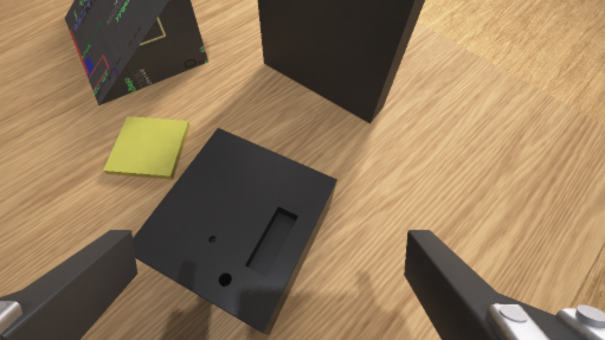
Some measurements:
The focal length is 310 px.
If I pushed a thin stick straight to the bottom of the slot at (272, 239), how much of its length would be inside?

around 1.0 cm

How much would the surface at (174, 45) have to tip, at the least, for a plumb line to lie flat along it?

around 0 deg

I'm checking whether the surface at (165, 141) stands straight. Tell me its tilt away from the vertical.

around 90 deg

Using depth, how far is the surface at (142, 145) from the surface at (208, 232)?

around 13.3 cm

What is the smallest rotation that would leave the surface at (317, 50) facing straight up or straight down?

around 90 deg

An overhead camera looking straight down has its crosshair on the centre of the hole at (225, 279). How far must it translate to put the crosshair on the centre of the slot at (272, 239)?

around 3.4 cm

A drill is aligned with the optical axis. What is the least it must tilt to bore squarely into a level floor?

around 29 deg

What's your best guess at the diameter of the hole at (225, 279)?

around 0.7 cm

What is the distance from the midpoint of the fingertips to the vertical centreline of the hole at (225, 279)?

around 3.0 cm

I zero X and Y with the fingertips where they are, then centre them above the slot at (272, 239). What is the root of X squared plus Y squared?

around 2.7 cm

